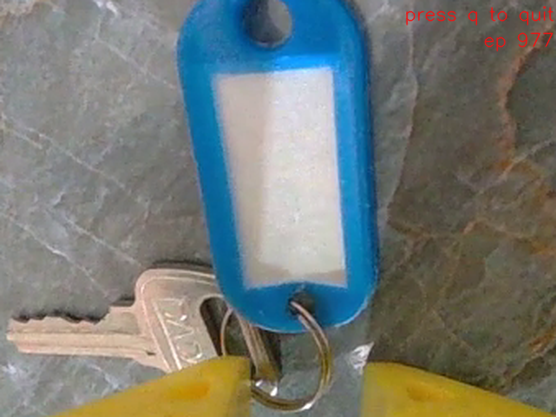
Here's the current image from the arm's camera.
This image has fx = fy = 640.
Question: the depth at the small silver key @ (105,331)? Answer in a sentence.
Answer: The small silver key @ (105,331) sits about 10.9 cm away.

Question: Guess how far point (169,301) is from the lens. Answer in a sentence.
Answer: I'd estimate 9.9 cm.

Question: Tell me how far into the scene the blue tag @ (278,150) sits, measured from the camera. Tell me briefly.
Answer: Somewhere near 7.8 cm.

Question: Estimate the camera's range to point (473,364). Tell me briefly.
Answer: Depth: 8.5 cm.

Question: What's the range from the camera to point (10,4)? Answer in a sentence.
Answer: Point (10,4) sits about 8.7 cm away.

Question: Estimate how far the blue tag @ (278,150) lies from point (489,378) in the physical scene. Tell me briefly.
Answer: 4.1 cm or so.

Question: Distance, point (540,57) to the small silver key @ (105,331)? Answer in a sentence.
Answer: They're about 8.0 cm apart.

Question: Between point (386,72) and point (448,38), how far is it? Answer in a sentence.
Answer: The distance is about 0.8 cm.

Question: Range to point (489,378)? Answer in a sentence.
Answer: The camera is 8.5 cm from point (489,378).

